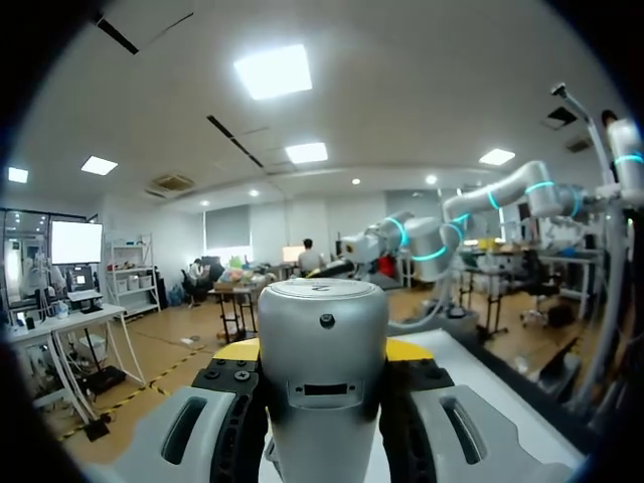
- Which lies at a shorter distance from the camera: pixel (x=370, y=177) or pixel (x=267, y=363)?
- pixel (x=267, y=363)
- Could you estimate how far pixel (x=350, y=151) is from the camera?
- 10.5 ft
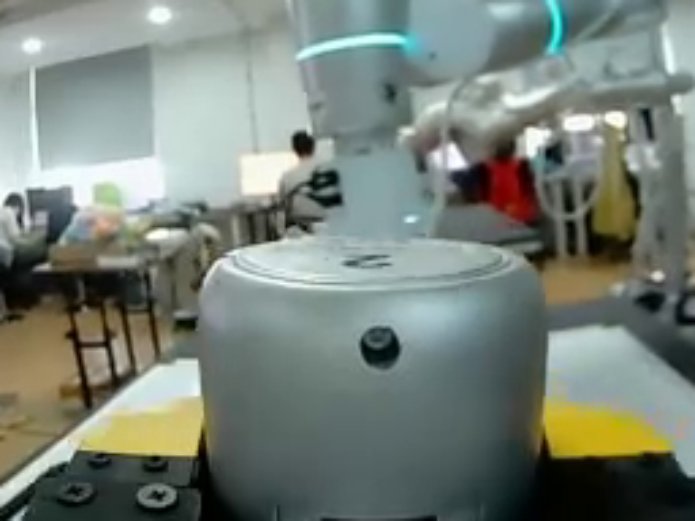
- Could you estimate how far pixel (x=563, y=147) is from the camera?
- 14.5 ft
